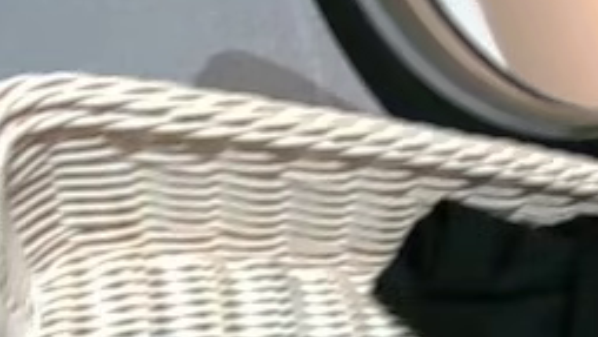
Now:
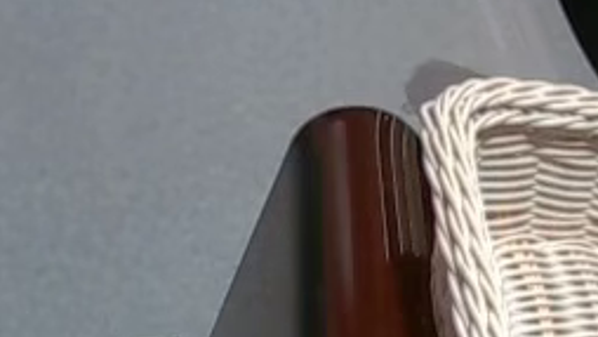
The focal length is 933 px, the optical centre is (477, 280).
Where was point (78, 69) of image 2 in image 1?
out of view
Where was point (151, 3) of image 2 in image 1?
out of view
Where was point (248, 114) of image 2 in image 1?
out of view
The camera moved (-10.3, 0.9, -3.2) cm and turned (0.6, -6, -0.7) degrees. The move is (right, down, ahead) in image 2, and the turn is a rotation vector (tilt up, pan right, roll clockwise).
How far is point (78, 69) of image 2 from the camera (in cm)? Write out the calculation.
Same point in image 1: out of view, so can't triangulate
Depth by eye ~ 75.5 cm
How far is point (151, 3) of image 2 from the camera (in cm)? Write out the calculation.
Same point in image 1: out of view, so can't triangulate
Depth by eye ~ 82.2 cm
